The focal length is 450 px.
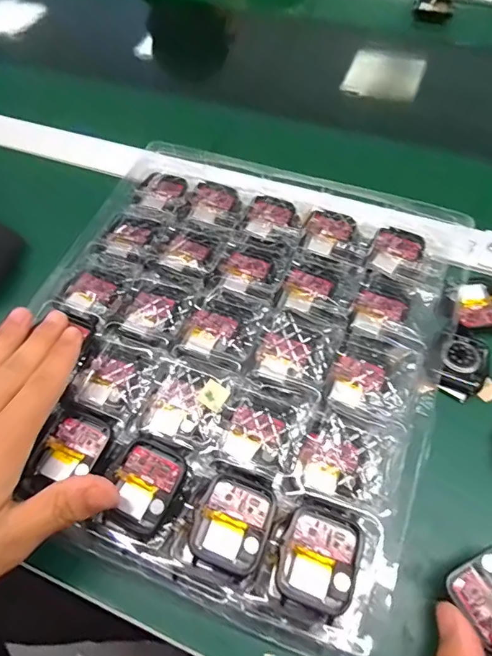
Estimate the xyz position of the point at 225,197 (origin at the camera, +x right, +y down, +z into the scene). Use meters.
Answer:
(-0.017, -0.107, 0.367)

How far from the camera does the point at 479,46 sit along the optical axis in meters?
0.544

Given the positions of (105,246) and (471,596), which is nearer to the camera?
(471,596)

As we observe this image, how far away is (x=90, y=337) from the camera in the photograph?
29.5 centimetres

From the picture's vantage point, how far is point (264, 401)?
26.9 cm

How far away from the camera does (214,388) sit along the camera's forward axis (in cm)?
27.2

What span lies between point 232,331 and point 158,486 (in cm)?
10.6

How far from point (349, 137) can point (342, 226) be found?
0.392 m

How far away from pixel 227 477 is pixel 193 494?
0.022m

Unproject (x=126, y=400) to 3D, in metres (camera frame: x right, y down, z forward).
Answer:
(-0.074, 0.045, 0.276)

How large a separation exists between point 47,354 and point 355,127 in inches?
22.38

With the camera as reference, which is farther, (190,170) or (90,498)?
(190,170)

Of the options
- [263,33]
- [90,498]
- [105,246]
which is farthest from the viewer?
[263,33]

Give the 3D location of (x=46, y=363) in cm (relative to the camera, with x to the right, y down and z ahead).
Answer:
(-11.8, 2.1, 26.5)

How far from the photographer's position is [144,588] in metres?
0.250

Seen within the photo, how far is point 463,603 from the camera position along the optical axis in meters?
0.221

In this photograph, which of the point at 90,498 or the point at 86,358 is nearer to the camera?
the point at 90,498

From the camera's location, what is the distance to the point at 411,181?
697 mm

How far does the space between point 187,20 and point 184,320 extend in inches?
40.21

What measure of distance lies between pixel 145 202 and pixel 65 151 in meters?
0.207

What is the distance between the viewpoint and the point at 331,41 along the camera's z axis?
58.4 centimetres

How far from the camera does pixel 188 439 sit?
26.1cm

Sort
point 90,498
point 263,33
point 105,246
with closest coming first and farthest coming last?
point 90,498
point 105,246
point 263,33
